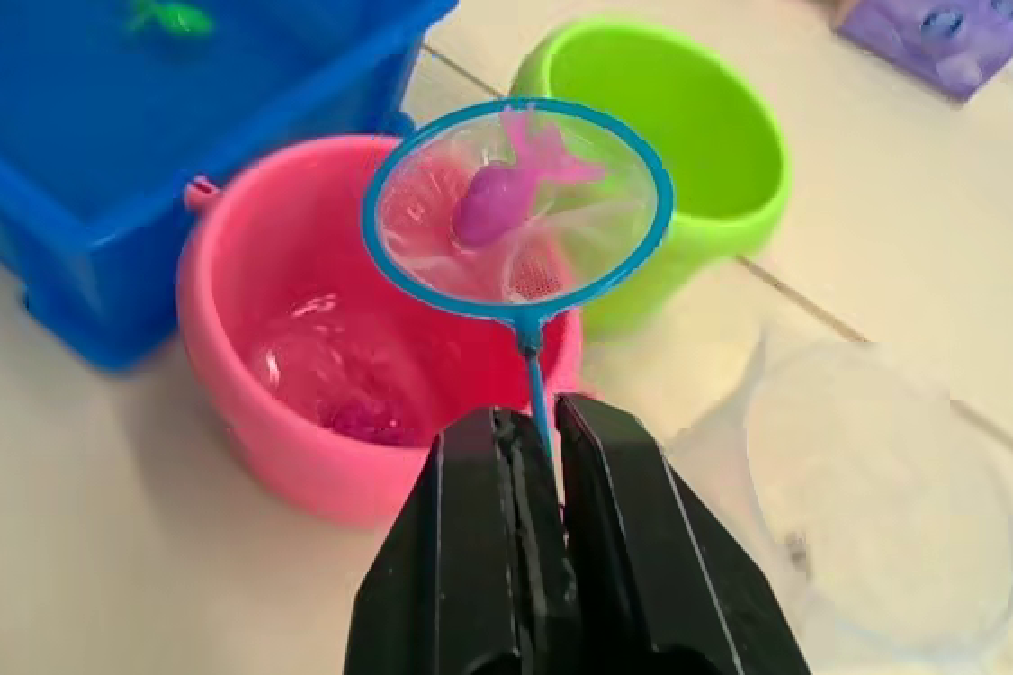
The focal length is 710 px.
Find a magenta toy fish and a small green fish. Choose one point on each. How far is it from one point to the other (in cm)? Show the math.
Magenta toy fish: pixel (495, 207), depth ≈ 17.8 cm
Small green fish: pixel (184, 20), depth ≈ 31.4 cm
Offset across the image ≈ 18.1 cm
Depth offset = 31.4 − 17.8 = 13.6 cm
Straight-line distance = √(offset across the image² + depth offset²) = √(18.1² + 13.6²) = 22.6 cm
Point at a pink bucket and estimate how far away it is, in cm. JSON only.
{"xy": [243, 272], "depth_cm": 21.7}
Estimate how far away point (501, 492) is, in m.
0.069
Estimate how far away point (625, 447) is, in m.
0.074
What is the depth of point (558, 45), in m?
0.265
